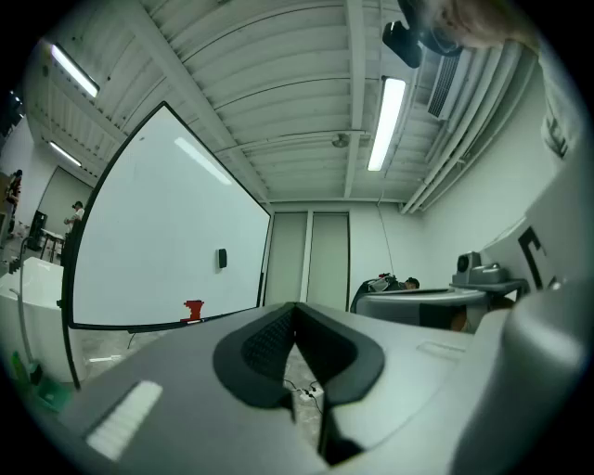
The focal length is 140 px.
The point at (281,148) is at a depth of 69.1 inches.
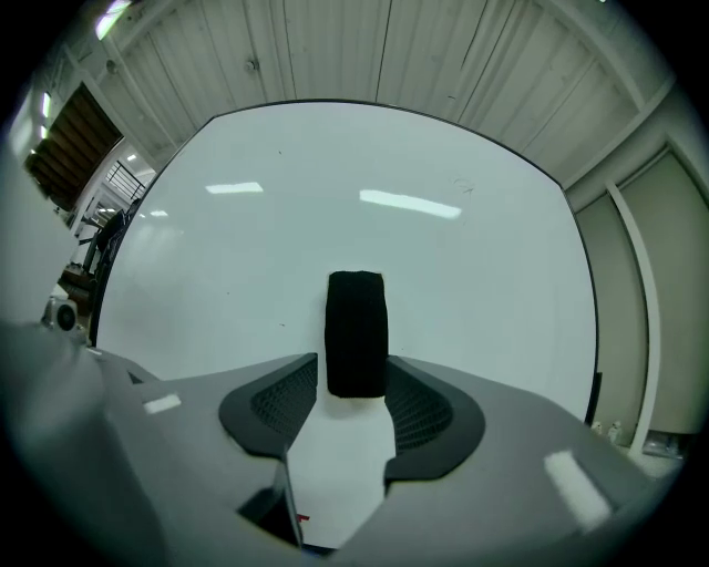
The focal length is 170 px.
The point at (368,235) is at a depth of 7.4 inches.
